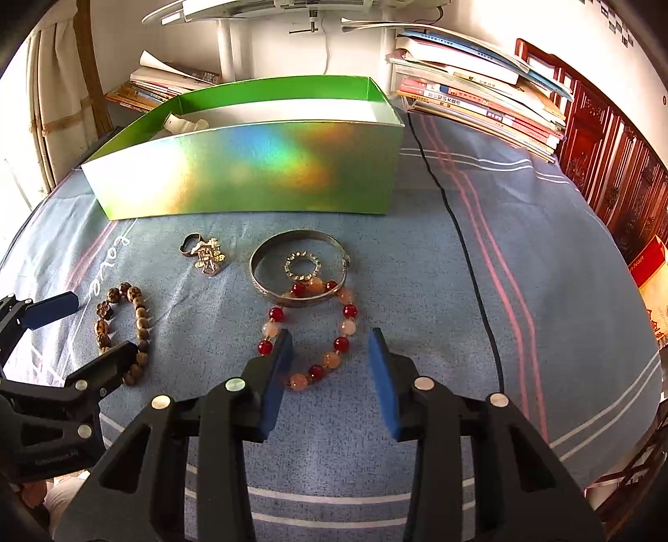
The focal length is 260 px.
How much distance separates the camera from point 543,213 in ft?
0.673

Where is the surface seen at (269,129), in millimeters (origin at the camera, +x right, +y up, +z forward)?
(-36, 85, 135)

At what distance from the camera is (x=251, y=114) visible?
0.291 metres

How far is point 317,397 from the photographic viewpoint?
4.38 inches

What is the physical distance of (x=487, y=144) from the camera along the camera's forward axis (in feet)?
0.905

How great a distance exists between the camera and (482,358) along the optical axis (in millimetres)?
119

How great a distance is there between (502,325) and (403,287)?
70 mm

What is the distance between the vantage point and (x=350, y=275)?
156mm

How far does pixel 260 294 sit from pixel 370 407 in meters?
0.087

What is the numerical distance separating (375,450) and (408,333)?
64 mm

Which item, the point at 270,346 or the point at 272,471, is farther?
the point at 270,346

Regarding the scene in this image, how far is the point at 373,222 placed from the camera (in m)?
0.184

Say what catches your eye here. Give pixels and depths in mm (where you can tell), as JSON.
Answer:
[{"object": "black cord", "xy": [459, 233]}, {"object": "small sparkly ring", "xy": [299, 267]}, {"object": "green box", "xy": [250, 175], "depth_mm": 161}]

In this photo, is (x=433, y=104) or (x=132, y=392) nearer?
(x=132, y=392)

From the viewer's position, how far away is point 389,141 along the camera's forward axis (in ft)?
0.458

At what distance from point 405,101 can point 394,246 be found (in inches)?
14.02

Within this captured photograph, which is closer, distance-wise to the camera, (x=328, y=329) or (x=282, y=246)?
(x=328, y=329)

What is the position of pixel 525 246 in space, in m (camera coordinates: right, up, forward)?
(0.167, 0.021, 0.174)
